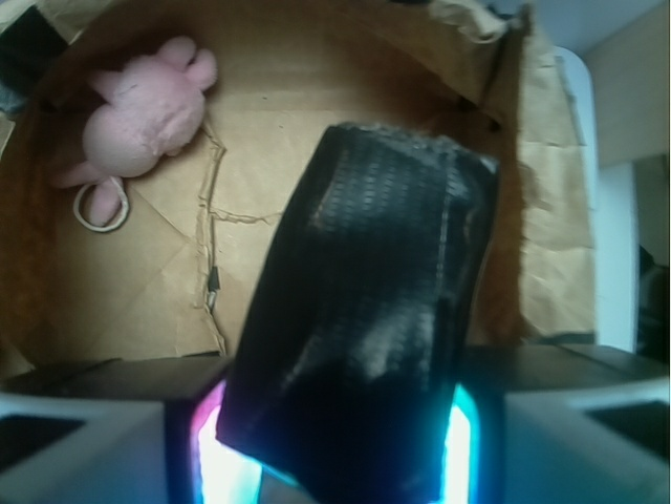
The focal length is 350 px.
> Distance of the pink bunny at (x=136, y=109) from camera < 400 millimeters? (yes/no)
yes
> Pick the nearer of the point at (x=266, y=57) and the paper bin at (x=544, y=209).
Pretty sure it's the paper bin at (x=544, y=209).
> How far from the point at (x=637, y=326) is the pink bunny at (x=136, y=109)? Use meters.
Around 0.34 meters.
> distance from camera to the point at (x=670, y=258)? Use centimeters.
It's 22 centimeters away.
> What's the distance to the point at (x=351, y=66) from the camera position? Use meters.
Roughly 0.20 meters.
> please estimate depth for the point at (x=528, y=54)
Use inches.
Maybe 4 inches.
